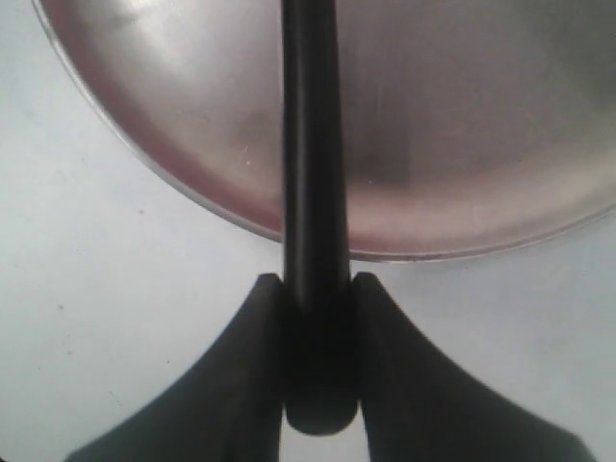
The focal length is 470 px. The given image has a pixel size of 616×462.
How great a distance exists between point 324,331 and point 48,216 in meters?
0.138

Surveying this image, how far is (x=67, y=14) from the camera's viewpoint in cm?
16.8

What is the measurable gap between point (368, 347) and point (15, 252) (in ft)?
0.545

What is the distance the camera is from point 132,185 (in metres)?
0.187

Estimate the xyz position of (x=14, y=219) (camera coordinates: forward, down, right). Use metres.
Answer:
(0.195, 0.004, -0.119)

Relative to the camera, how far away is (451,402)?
68 mm

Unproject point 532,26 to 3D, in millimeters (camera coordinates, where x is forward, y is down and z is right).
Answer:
(156, -60, 74)

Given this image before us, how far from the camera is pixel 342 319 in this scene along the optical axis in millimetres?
112

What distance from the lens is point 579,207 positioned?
15.6cm

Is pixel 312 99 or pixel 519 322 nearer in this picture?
pixel 312 99

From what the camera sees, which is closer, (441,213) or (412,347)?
(412,347)

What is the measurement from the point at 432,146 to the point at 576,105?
0.047 meters

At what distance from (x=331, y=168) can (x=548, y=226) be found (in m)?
0.085

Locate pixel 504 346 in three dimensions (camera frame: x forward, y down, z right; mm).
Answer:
(173, 50, 72)

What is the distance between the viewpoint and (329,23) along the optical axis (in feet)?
0.391

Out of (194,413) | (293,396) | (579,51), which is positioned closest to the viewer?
(194,413)

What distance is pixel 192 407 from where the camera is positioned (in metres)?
0.069

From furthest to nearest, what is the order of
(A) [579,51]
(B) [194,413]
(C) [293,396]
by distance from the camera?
(A) [579,51] > (C) [293,396] > (B) [194,413]

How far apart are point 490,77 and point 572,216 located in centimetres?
5.3

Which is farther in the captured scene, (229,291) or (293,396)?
(229,291)

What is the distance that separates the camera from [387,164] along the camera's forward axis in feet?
0.544

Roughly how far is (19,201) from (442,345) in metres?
0.175

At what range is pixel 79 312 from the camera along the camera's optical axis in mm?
197
